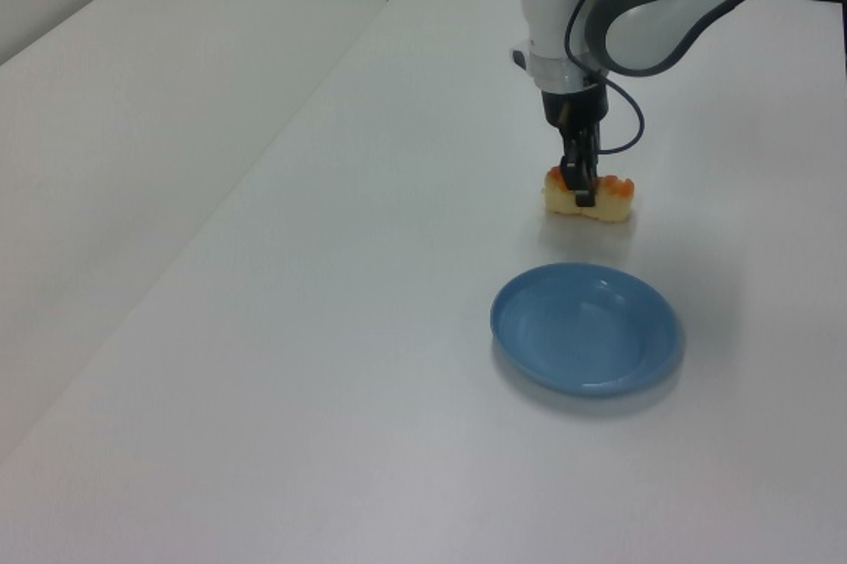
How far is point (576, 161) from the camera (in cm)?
108.0
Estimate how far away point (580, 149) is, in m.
1.084
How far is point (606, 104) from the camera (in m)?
1.078
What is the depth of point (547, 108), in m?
1.084
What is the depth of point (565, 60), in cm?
101.4
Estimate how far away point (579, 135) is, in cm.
107.9
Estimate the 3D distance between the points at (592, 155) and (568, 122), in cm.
6.4
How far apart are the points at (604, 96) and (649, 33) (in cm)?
19.6
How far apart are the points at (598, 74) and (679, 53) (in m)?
0.141
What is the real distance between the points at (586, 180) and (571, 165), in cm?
3.8
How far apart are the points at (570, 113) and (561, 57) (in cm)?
7.8
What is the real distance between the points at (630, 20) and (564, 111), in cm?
20.0
